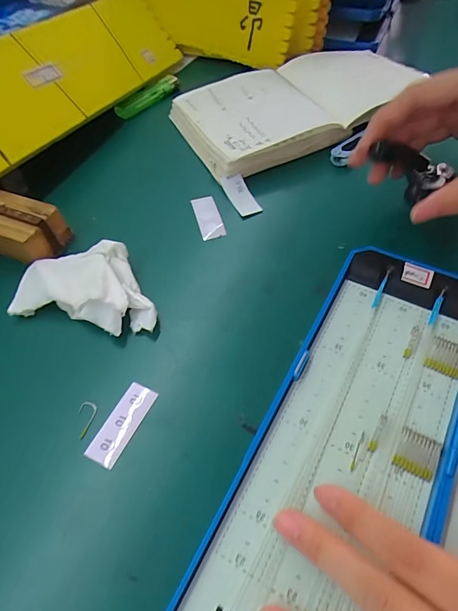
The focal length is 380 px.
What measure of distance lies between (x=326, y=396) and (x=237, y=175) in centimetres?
19.8

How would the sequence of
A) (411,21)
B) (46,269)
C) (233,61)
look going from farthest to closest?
(411,21) > (233,61) > (46,269)

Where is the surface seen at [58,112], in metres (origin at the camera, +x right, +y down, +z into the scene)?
(-0.166, -0.188, 0.366)

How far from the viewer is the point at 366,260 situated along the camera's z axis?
0.255 meters

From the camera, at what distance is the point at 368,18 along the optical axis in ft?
1.405

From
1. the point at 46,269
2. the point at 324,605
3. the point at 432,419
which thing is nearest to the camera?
the point at 324,605

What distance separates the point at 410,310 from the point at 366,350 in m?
0.042

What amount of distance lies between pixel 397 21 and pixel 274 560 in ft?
2.048

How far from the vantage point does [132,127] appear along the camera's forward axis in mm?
392

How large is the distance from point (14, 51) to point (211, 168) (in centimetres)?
19.6

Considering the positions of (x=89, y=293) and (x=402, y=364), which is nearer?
(x=402, y=364)

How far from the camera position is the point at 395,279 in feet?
0.811

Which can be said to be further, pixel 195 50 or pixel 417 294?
pixel 195 50

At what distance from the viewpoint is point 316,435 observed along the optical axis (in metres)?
0.200

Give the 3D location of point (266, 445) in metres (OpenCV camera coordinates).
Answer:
(0.020, 0.074, 0.199)

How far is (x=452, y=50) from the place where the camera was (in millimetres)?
572

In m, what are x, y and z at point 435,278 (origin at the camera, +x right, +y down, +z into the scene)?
(0.134, -0.018, 0.244)

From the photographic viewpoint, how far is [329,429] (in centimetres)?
20.2

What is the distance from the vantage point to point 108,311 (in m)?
0.236

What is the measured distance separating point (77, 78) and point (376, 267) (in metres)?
0.308

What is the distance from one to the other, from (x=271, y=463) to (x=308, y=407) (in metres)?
0.036

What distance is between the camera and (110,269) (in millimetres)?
257
